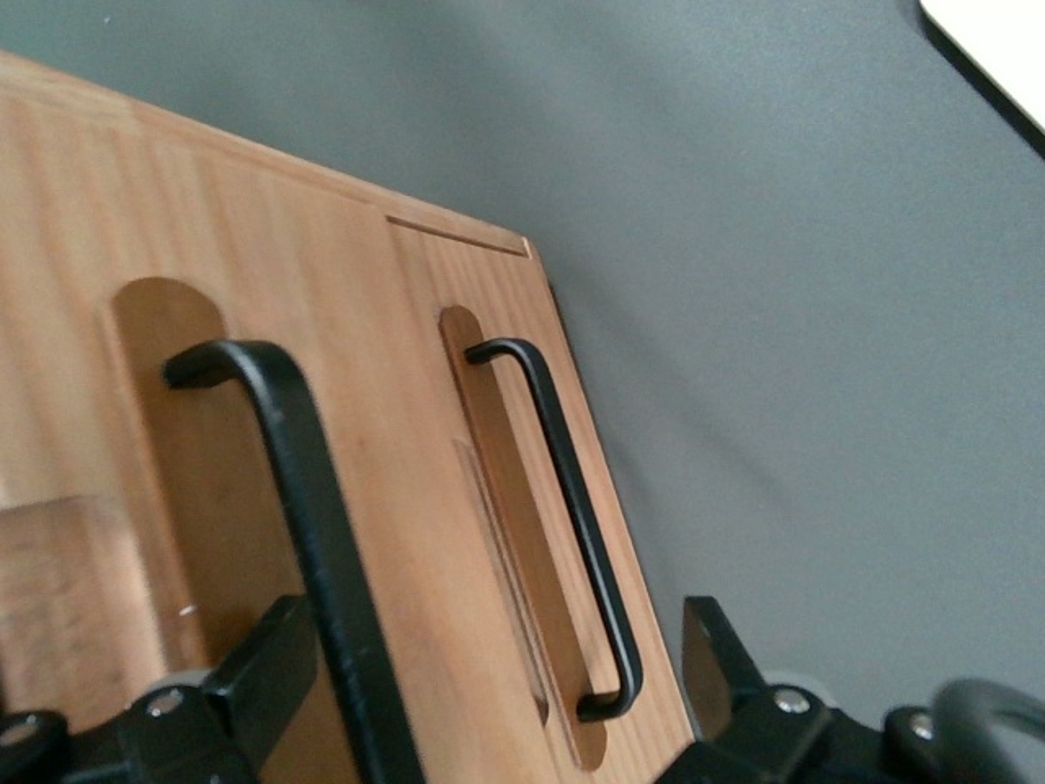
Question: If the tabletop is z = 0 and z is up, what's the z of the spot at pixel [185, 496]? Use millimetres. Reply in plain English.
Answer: The spot at pixel [185, 496] is 279mm above the tabletop.

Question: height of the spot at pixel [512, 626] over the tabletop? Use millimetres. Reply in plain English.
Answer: Measured up from the tabletop, the spot at pixel [512, 626] is at 166mm.

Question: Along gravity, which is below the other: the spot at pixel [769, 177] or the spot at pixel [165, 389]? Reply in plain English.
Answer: The one that's lower is the spot at pixel [769, 177].

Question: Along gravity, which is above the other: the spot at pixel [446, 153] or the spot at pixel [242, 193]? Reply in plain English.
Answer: Of the spot at pixel [446, 153] and the spot at pixel [242, 193], the spot at pixel [242, 193] is higher.

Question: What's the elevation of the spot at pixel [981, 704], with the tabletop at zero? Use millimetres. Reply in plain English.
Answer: The spot at pixel [981, 704] is 263mm above the tabletop.

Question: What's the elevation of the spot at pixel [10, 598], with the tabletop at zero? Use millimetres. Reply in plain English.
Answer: Relative to the tabletop, the height of the spot at pixel [10, 598] is 313mm.

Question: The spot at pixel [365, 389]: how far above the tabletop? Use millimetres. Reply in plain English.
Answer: Measured up from the tabletop, the spot at pixel [365, 389] is at 206mm.

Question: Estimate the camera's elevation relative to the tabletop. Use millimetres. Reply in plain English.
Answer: The lens's height over the tabletop is 371mm.

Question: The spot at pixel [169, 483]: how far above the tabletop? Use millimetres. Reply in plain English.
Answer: The spot at pixel [169, 483] is 282mm above the tabletop.

